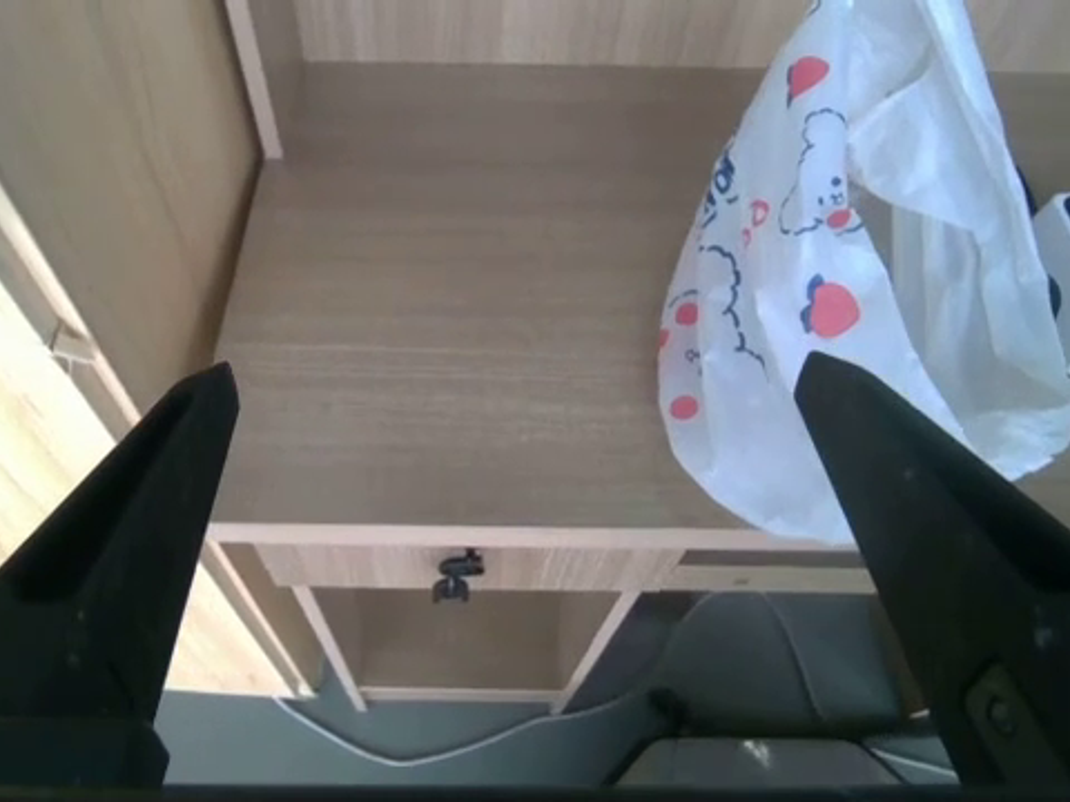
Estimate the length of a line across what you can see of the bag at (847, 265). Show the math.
Actual span ≈ 23.6 cm
Edge pixels: (661, 334), (1024, 200)
Apparent span = √((1024 − 661)² + (334 − 200)²) = 387 px
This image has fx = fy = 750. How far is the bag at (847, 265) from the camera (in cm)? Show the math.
Depth = focal length × actual span ÷ apparent span = 750 × 23.6 ÷ 387 = 45.7 cm
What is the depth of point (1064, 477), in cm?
45.8
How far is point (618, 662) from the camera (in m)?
1.086
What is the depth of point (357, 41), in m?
0.669
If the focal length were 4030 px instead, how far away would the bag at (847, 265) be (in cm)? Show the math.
Depth = focal length × actual span ÷ apparent span = 4030 × 23.6 ÷ 387 = 245.8 cm
